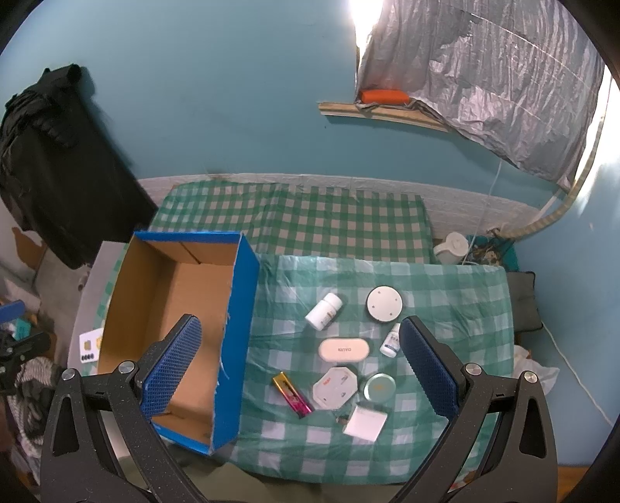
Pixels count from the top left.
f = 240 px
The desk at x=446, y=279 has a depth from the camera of 37.7 cm.
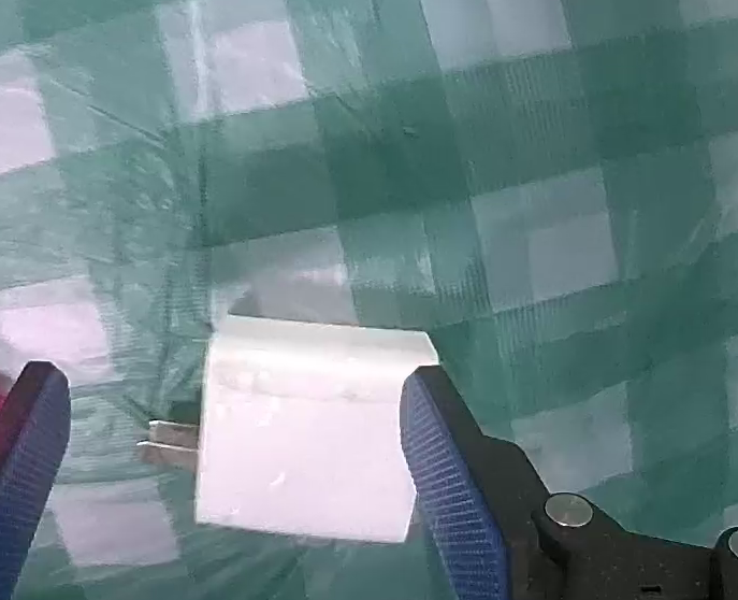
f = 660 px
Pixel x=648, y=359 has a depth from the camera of 17.4 cm.
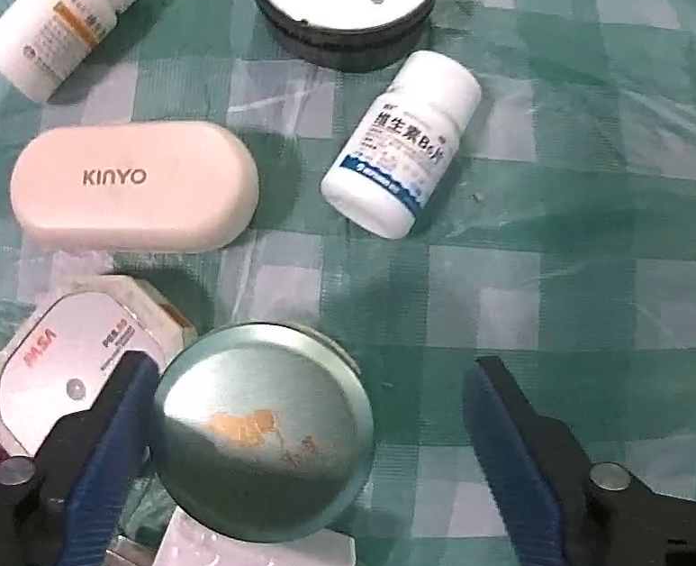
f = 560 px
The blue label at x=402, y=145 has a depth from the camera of 14.1 cm.
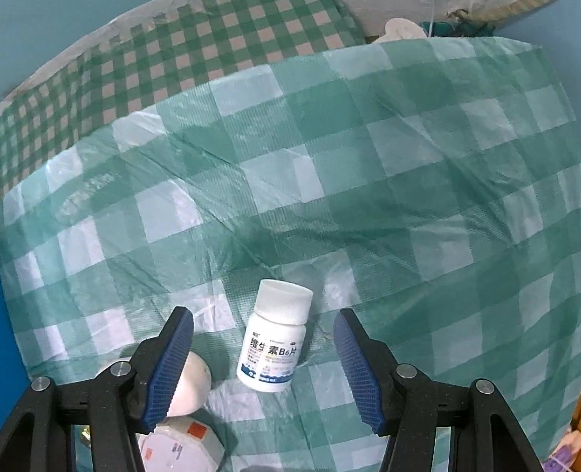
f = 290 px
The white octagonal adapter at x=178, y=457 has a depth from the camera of 12.5 cm.
